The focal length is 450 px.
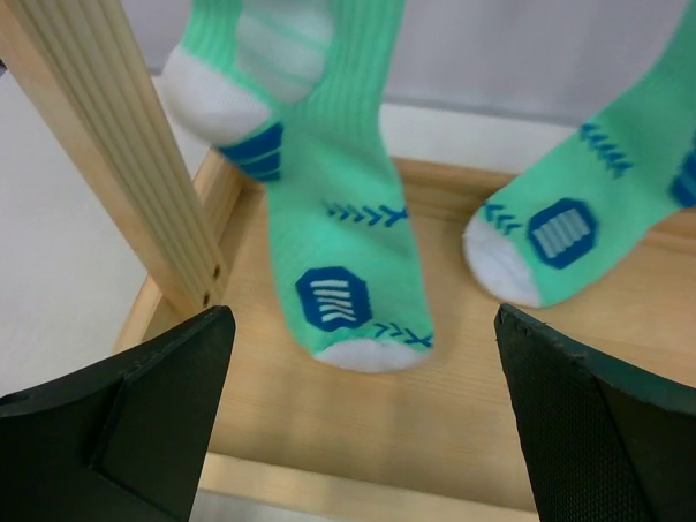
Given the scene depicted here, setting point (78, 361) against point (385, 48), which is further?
point (78, 361)

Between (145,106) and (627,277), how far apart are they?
13.16 inches

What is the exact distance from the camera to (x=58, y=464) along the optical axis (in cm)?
6.8

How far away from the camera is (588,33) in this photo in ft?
1.225

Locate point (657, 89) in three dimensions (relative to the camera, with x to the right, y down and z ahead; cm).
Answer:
(17.2, -9.5, 24.4)

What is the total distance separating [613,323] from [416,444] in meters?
0.165

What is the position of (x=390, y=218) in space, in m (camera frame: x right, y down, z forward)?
(0.017, -0.017, 0.183)

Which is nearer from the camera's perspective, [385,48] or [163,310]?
[385,48]

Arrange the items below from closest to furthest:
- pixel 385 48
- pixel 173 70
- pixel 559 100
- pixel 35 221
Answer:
1. pixel 385 48
2. pixel 173 70
3. pixel 35 221
4. pixel 559 100

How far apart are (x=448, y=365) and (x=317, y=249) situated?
0.136 meters

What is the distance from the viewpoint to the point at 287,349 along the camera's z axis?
11.76 inches

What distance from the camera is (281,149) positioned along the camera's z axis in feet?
0.555

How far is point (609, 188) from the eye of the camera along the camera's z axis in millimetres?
281

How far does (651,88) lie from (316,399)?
266 millimetres

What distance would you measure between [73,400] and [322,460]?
21.3 cm

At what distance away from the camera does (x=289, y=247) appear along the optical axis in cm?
21.8

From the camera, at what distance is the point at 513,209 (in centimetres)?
30.7

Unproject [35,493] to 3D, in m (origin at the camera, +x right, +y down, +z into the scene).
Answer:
(-0.045, 0.034, 0.066)

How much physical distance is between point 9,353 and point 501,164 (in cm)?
40.5

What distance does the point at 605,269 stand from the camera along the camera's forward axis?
29.4 centimetres

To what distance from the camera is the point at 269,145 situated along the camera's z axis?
16.9cm

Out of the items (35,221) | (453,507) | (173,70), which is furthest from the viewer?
(35,221)
